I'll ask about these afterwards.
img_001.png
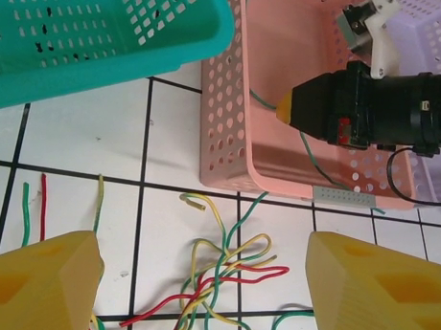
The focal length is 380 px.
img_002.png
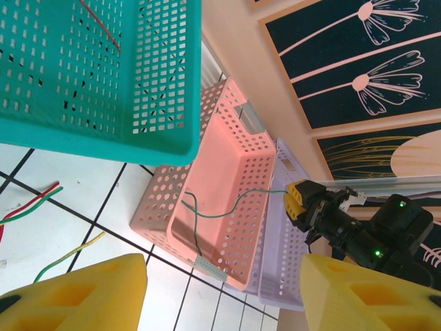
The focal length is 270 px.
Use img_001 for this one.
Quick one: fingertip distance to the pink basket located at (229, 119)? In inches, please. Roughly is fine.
9 inches.
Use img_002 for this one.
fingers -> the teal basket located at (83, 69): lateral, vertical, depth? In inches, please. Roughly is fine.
Left: 7 inches, up: 1 inch, forward: 11 inches.
